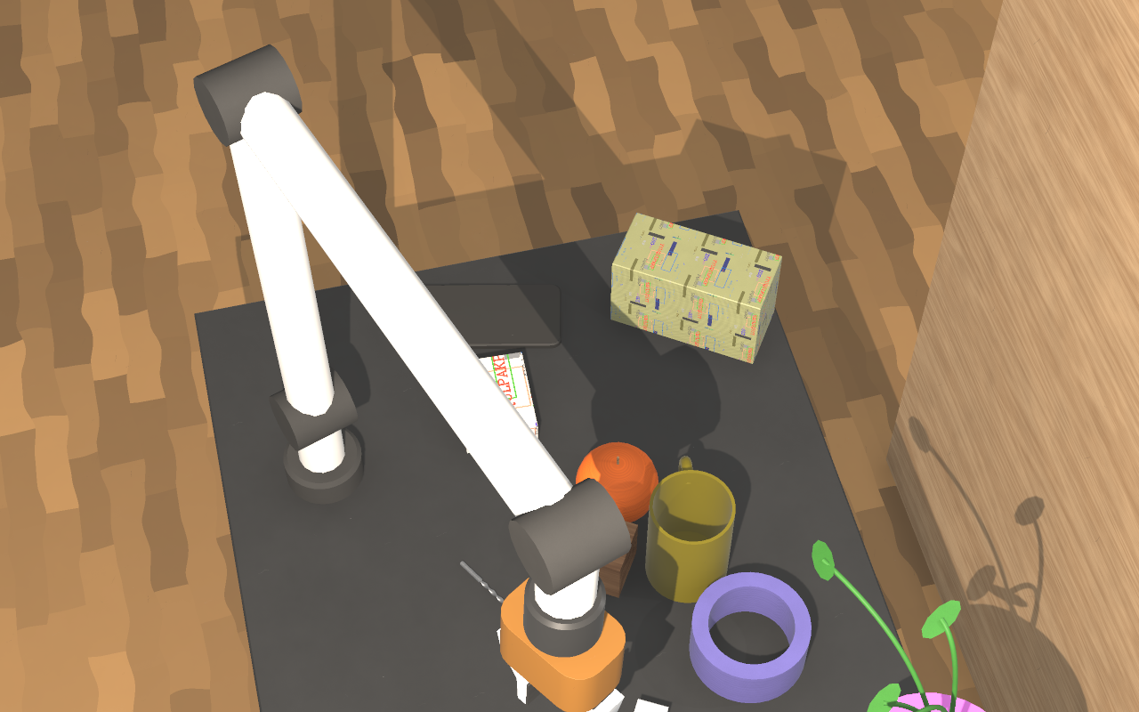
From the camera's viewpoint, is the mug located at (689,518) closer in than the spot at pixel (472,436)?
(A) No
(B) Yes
(A) No
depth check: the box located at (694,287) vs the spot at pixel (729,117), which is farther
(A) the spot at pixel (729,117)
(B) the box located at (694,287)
(A) the spot at pixel (729,117)
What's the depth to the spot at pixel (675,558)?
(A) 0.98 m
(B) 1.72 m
(B) 1.72 m
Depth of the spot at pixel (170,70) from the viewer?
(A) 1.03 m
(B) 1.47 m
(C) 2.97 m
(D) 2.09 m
(C) 2.97 m
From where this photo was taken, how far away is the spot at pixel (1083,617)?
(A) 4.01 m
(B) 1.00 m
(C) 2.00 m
(C) 2.00 m
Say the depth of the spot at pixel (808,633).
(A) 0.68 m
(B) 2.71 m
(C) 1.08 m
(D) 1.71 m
(D) 1.71 m
